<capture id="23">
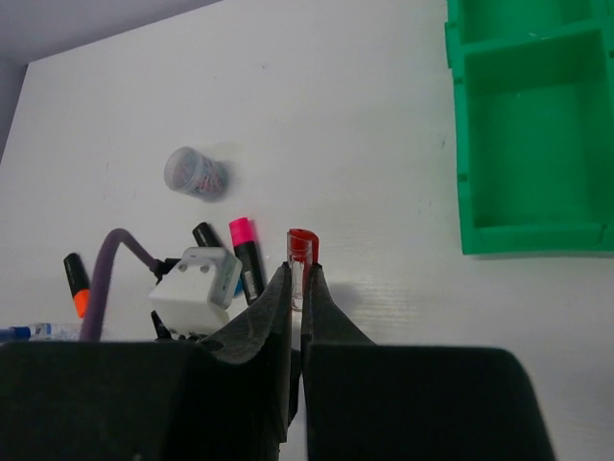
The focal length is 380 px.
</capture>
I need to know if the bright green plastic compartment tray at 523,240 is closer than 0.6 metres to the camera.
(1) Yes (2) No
1
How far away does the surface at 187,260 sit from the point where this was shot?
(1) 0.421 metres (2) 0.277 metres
2
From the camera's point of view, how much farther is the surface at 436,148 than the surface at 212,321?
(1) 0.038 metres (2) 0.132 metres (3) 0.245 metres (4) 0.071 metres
2
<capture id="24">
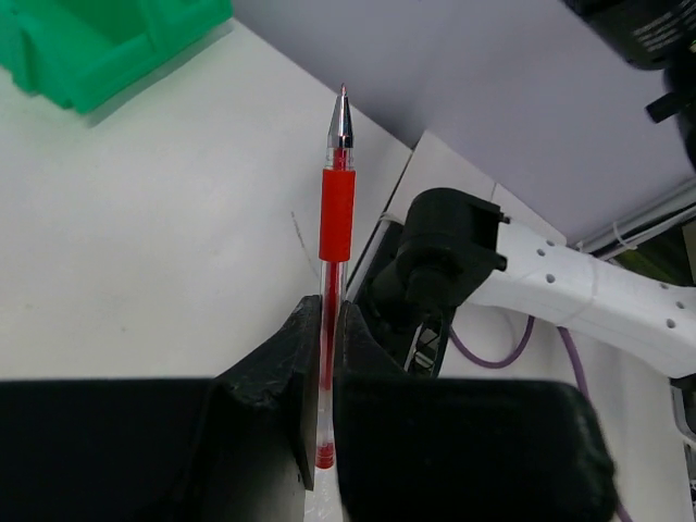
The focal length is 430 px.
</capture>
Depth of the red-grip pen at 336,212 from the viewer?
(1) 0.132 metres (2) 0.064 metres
1
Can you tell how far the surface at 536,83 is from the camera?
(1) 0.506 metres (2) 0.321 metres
1
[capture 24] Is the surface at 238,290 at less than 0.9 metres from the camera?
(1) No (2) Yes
2
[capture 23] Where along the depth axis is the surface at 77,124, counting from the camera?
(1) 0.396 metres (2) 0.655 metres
2
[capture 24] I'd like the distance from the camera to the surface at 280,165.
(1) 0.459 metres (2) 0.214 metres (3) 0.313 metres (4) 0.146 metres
1
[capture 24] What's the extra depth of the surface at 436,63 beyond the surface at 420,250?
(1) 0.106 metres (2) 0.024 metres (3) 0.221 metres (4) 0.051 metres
3
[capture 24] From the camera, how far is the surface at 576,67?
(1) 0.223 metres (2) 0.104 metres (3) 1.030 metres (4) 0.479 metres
4
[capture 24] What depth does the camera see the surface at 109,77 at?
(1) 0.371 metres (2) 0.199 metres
1
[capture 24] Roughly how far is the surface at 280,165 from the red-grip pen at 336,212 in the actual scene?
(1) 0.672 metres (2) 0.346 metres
2
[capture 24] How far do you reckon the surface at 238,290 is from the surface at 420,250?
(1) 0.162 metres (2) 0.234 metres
1
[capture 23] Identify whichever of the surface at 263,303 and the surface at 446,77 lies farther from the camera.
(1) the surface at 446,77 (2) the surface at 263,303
1
